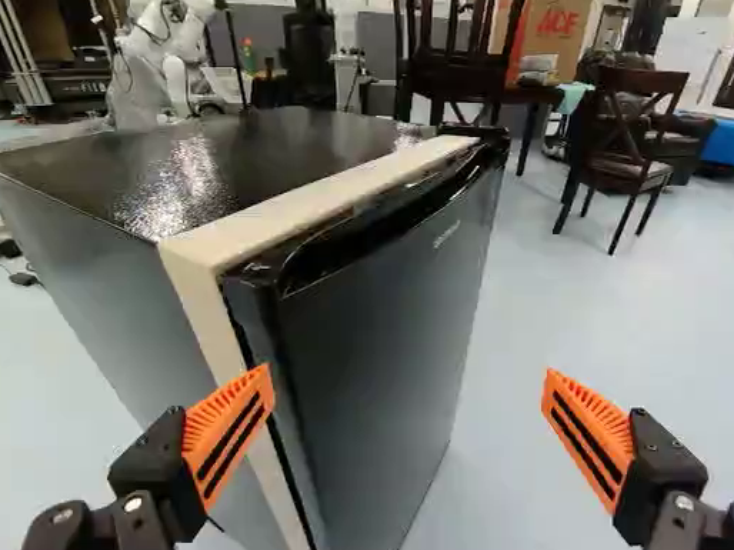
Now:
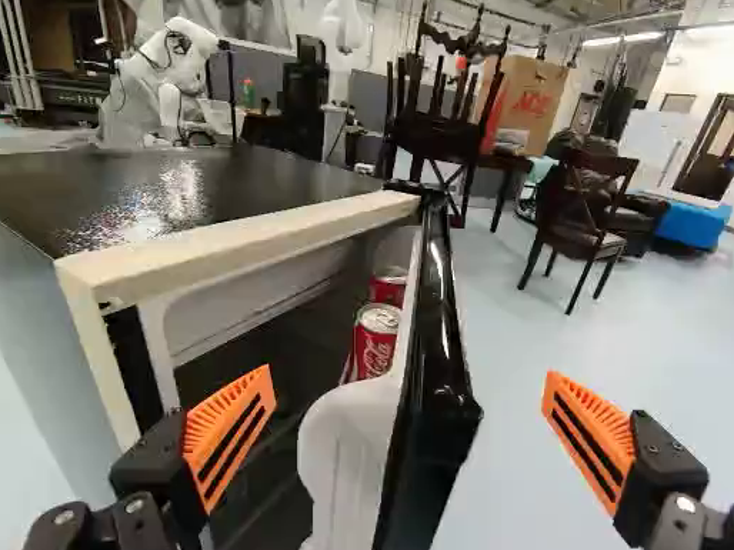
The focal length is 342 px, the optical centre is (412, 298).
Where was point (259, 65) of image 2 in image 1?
[257, 21]
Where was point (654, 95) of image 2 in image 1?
out of view
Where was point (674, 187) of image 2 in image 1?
[716, 103]
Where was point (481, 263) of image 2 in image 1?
[512, 210]
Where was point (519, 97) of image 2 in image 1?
[543, 17]
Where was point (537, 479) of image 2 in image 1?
hidden
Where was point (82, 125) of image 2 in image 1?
[91, 114]
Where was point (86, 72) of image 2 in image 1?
[84, 58]
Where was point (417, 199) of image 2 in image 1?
[477, 141]
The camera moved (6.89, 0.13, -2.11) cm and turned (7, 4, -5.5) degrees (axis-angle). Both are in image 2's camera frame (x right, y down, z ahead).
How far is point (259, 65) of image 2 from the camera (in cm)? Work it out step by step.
Match in image 1: (257, 21)
Lens distortion: small
With the camera's turn undone = (257, 21) rotated by (-7, -4, 5.5) degrees = (267, 64)
Shift in x = 267 - 259 = 8 px, too small to triangulate
Depth by eye ≈ 289.5 cm
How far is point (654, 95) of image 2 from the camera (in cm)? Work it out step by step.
Match in image 1: out of view, so can't triangulate
Depth by eye ≈ 679.7 cm
